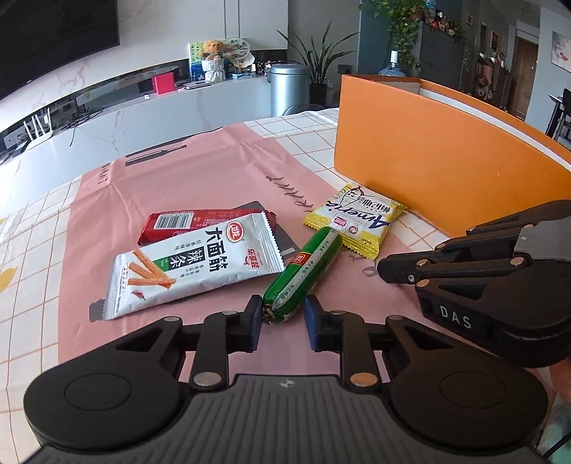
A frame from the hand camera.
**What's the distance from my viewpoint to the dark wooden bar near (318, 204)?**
not visible

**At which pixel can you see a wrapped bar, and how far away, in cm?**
(200, 223), 21.0 centimetres

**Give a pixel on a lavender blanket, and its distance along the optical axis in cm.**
lavender blanket not visible

